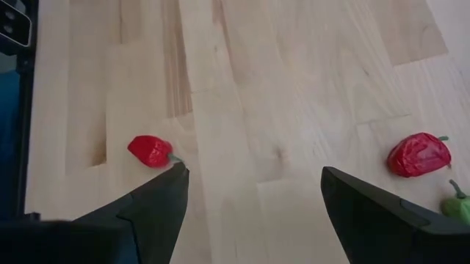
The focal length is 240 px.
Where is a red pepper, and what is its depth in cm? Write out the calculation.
Pixel: (420, 155)
Edges: (411, 135), (423, 173)
Size in the image = √((423 − 411)² + (173 − 135)²) = 40 px
True size ≈ 2.8 cm
Depth = focal length × true size ÷ size in the image = 240 × 2.8 ÷ 40 = 16.8 cm
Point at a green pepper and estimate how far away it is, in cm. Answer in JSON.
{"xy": [456, 204], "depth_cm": 16.8}
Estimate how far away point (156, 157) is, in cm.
20.3
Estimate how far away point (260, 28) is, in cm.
24.0
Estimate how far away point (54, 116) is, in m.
0.256
